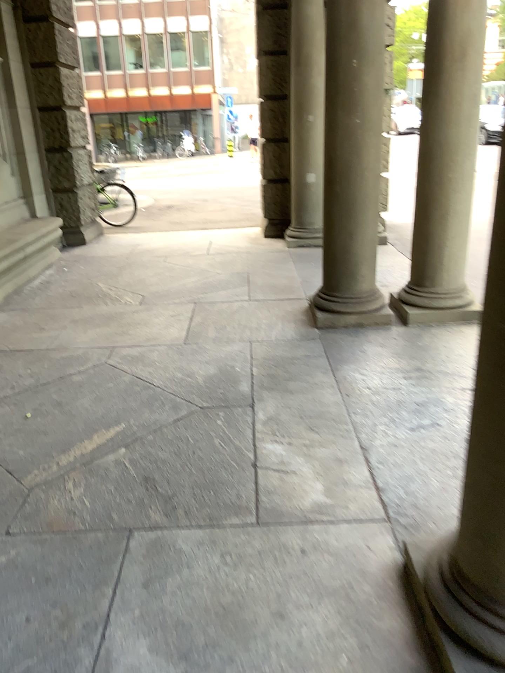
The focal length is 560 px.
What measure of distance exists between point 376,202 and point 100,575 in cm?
310

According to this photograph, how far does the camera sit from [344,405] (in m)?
3.08

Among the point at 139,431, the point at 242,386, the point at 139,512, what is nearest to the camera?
the point at 139,512

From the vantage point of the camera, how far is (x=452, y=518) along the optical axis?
212 cm

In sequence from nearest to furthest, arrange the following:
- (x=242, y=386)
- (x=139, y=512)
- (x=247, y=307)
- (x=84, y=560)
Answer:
(x=84, y=560) → (x=139, y=512) → (x=242, y=386) → (x=247, y=307)

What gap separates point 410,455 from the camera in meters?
2.58

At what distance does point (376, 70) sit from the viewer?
369 centimetres

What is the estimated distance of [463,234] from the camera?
408 centimetres

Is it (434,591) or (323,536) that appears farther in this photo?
(323,536)

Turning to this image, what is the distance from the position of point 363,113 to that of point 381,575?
2.96 meters

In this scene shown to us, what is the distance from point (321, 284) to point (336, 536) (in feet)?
8.33

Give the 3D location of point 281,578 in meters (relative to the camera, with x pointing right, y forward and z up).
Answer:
(0.10, 1.91, -0.85)

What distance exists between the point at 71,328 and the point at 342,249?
85.4 inches

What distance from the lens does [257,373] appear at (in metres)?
3.51

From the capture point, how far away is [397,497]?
2.30 meters

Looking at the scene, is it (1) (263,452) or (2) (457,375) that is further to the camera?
(2) (457,375)

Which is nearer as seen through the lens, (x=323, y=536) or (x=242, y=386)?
(x=323, y=536)

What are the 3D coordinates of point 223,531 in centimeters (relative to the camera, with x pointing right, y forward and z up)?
(-11, 215, -78)

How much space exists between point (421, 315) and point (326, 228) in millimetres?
978

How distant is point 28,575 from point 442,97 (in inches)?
145

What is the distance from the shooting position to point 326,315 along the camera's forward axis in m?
4.21

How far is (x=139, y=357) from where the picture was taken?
12.5 feet

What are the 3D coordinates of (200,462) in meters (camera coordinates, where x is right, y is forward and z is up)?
(-0.24, 2.60, -0.62)
